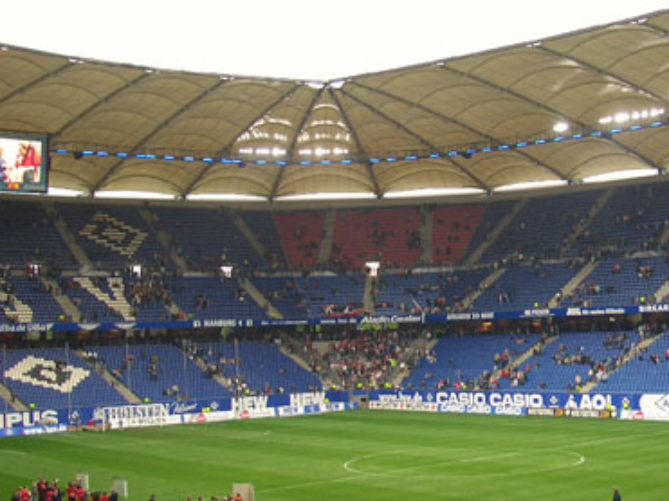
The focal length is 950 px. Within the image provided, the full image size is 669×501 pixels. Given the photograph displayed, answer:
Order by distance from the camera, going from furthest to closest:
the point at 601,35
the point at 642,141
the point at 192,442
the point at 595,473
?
the point at 642,141 > the point at 192,442 > the point at 601,35 > the point at 595,473

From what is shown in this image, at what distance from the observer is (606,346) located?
67912 millimetres

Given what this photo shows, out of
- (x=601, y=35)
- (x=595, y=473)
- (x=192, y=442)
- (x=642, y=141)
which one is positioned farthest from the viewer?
(x=642, y=141)

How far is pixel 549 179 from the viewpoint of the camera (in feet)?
258

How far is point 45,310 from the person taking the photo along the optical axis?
7169 cm

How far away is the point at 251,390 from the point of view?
73092 millimetres

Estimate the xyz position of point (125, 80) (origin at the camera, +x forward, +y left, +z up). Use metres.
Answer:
(53.91, 11.44, 9.32)

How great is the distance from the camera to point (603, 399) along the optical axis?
60485 millimetres

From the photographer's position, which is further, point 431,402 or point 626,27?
point 431,402

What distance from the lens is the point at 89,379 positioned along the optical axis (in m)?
68.5

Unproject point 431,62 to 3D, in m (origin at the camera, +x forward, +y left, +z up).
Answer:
(50.80, -5.19, 9.97)

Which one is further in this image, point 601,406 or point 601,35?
point 601,406

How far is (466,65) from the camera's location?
5166cm

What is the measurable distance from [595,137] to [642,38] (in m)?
18.6

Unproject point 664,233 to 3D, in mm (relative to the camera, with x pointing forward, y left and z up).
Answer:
(73065, -25875, 1386)

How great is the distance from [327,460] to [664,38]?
26.1m

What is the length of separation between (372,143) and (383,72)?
52.2 feet

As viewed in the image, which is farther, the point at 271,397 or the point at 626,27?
the point at 271,397

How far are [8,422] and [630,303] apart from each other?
4329 centimetres

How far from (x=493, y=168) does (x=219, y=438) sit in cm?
3344

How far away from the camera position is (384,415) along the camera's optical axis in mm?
67388

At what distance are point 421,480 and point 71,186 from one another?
4740 cm

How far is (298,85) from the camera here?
5802 centimetres
